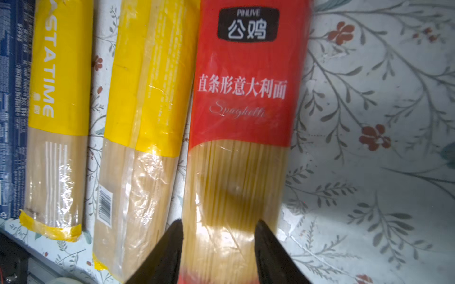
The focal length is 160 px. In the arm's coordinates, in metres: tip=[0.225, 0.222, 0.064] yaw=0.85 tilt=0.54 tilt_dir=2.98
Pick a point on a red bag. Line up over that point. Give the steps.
Red bag: pixel (241, 98)
Spot straight below the gripper: (226, 212)
Offset right in the image ~ 0.011 m
Offset up in the image ~ 0.076 m
Image right, in the arm's axes = (cos(yaw), sin(yaw)) = (cos(0.85), sin(0.85)) = (0.660, 0.751)
Image up, in the arm's axes = (-sin(yaw), cos(yaw)) = (-0.751, 0.660)
Move = offset right * image right + offset up * image up = 0.011 * (0.660, 0.751) + 0.076 * (-0.751, 0.660) = (-0.050, 0.058) m
Goal = tip + move = (0.225, 0.222) + (-0.050, 0.058) = (0.175, 0.280) m
Length of the move = sqrt((-0.050)**2 + 0.058**2) = 0.077 m
Lined up before the move (within 0.02 m)? 0.077 >= 0.02, so no
